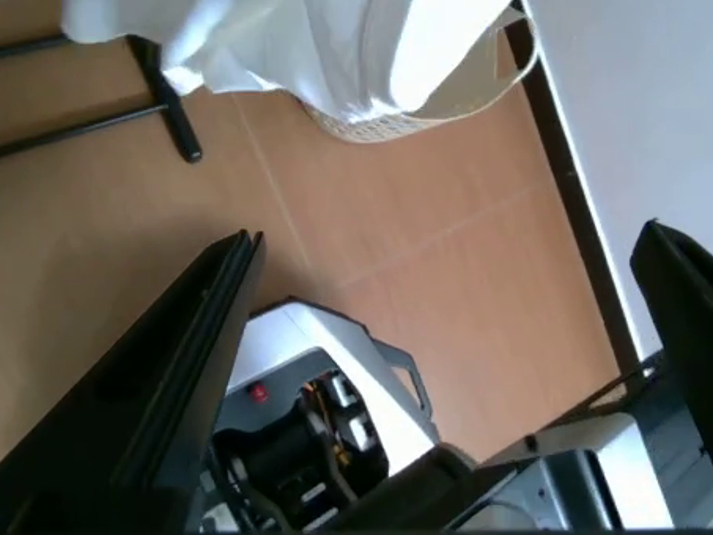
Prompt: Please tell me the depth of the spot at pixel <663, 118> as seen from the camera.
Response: Around 1187 mm.

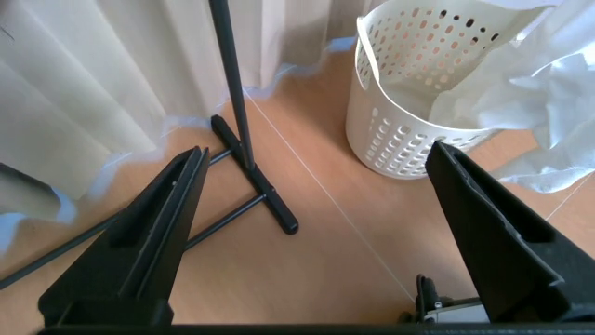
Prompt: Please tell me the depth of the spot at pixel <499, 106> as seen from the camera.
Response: Around 560 mm.

